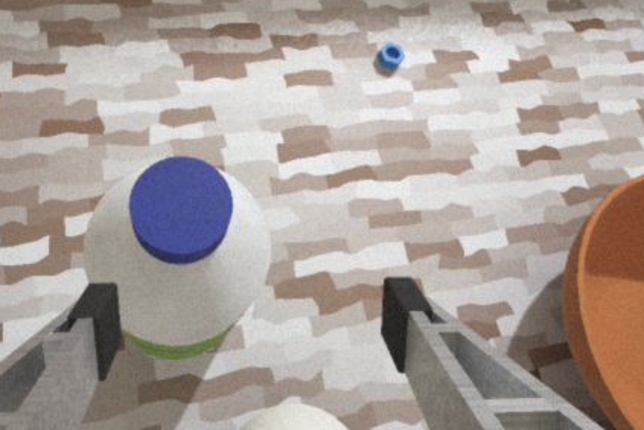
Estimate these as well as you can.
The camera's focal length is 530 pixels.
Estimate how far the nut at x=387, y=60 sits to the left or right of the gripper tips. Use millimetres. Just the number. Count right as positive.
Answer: +96
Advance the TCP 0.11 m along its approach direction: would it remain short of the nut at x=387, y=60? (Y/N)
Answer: Y
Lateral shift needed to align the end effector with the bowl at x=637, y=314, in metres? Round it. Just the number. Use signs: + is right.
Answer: +0.24
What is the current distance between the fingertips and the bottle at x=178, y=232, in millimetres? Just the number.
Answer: 30
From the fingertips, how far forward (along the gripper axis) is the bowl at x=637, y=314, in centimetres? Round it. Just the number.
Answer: 15
